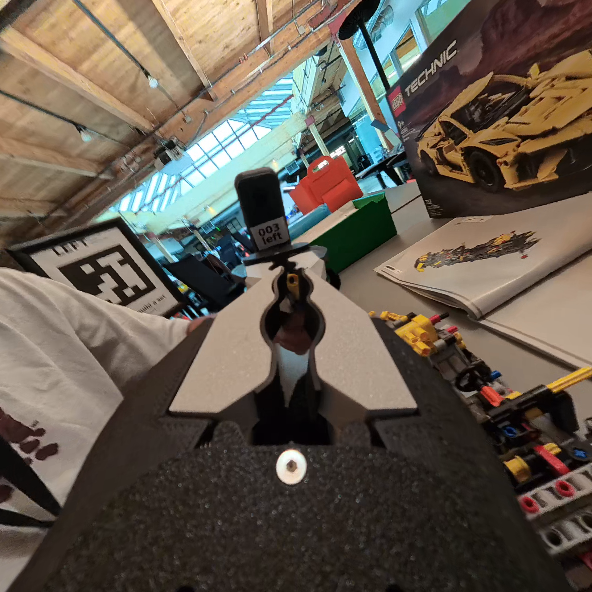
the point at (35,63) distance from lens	232 centimeters.
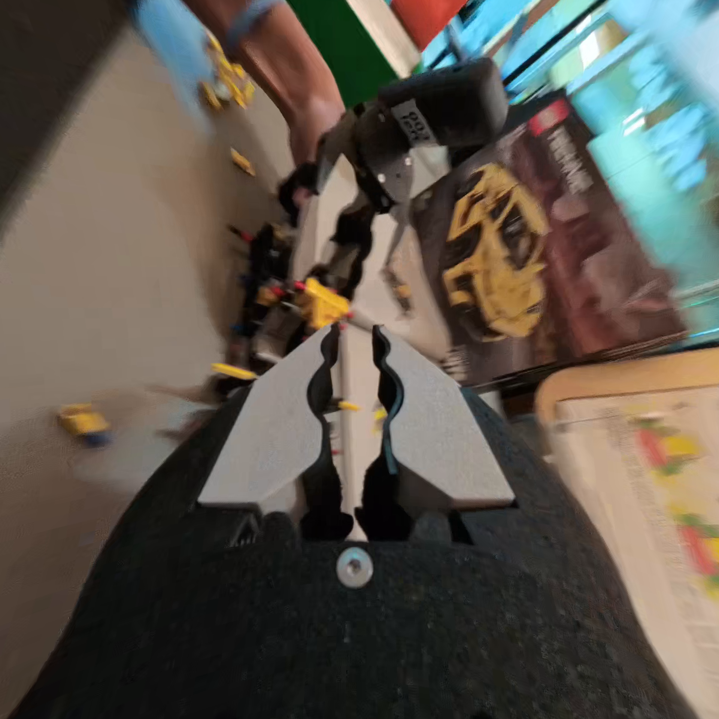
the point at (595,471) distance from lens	31 centimeters.
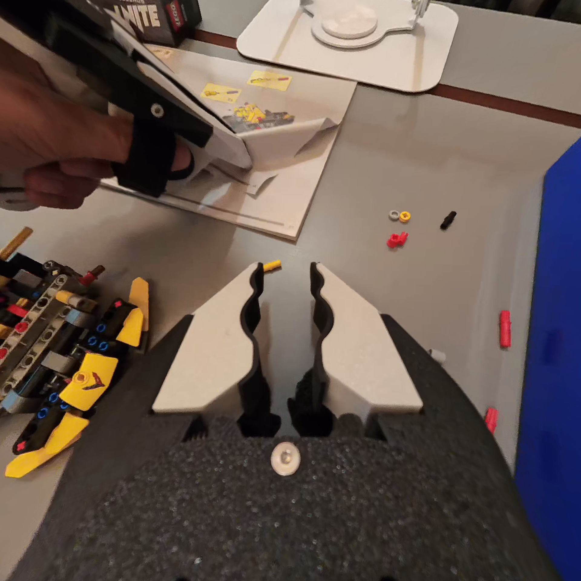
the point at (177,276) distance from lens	18 centimeters.
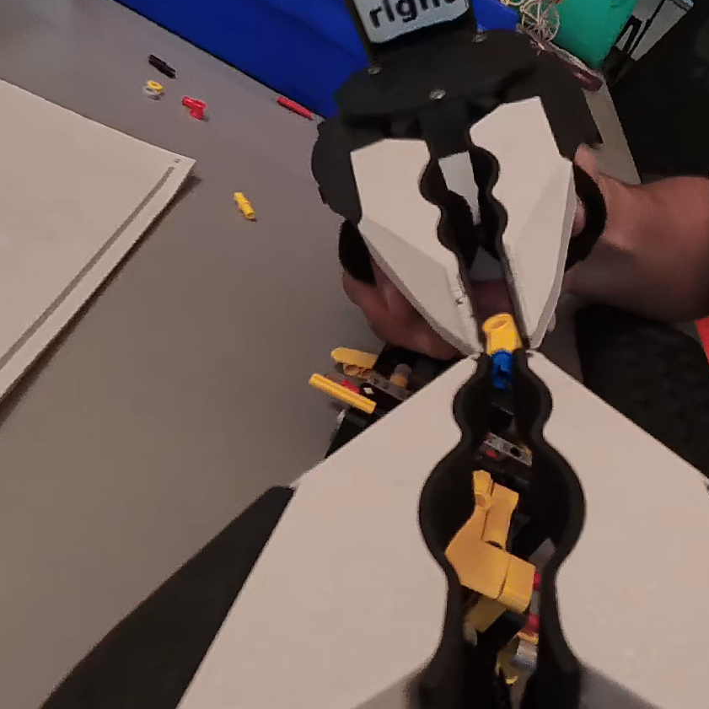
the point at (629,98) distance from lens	136 centimeters.
